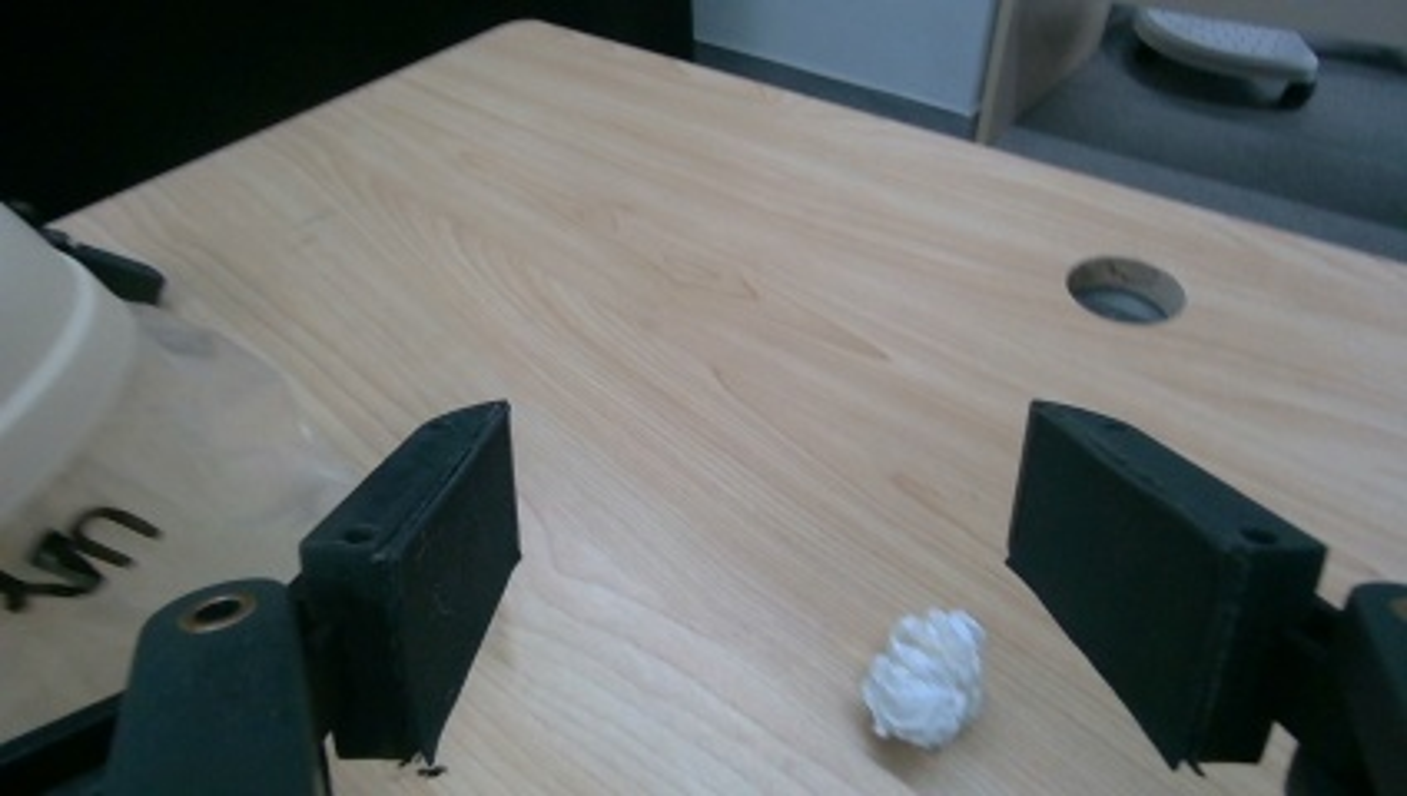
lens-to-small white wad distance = 0.193 metres
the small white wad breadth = 0.032 metres
